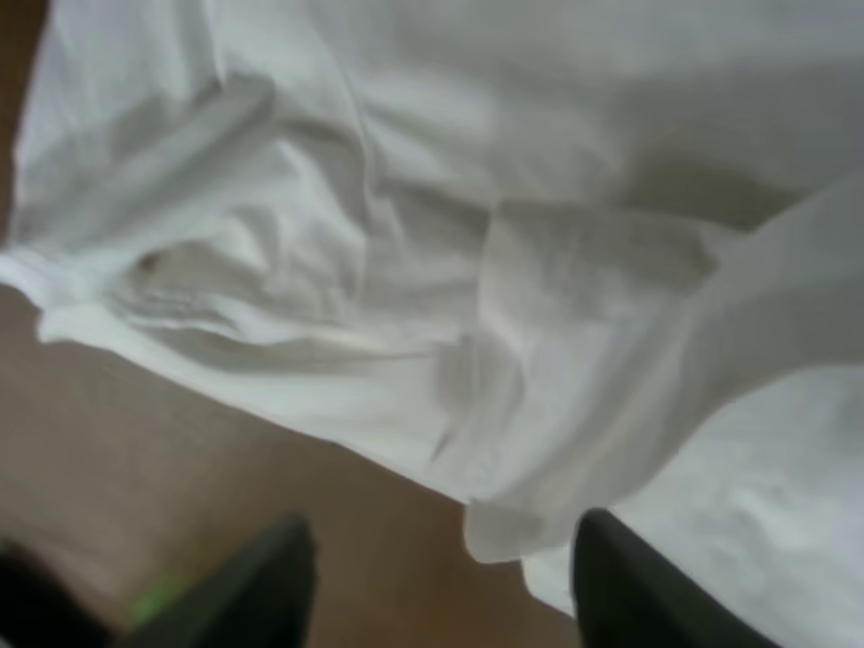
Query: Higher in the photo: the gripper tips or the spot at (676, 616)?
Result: the gripper tips
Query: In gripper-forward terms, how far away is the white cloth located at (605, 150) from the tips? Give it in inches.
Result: around 3.1 in
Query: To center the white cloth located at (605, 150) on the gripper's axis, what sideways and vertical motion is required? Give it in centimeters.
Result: 4.0 cm right, 5.0 cm up
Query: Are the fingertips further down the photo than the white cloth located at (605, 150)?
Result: yes
